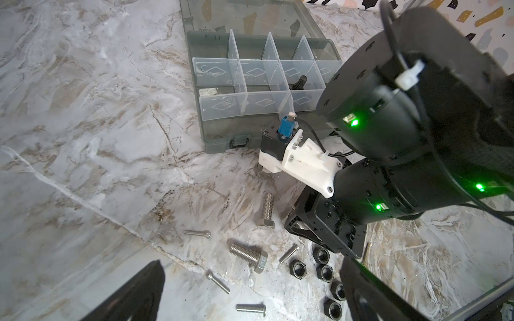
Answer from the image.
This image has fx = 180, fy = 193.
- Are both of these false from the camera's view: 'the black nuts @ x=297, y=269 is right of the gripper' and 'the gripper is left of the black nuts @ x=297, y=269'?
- No.
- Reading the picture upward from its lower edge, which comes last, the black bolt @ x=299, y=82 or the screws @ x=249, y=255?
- The black bolt.
